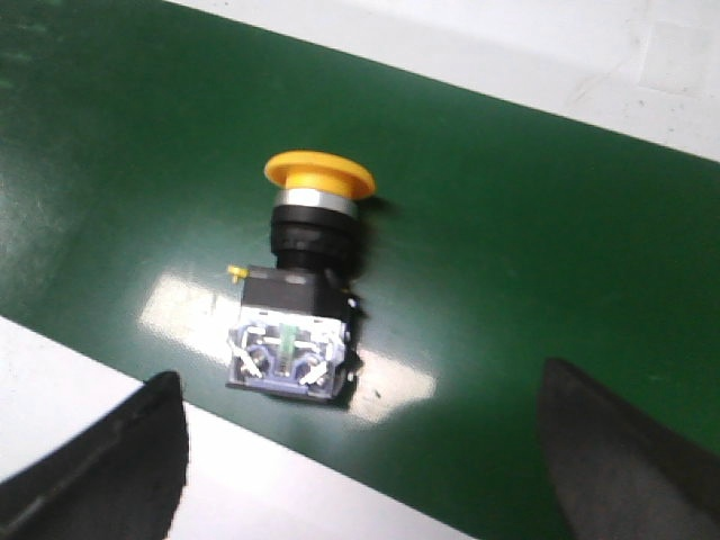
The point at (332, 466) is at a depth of 186 mm.
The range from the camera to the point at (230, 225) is 214 mm.
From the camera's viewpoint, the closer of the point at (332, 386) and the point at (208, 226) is the point at (332, 386).
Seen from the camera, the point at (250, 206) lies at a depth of 215 mm.
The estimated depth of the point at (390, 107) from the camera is 220 mm.
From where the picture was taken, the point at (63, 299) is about 212 mm away.
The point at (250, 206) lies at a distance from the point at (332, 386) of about 80 mm.
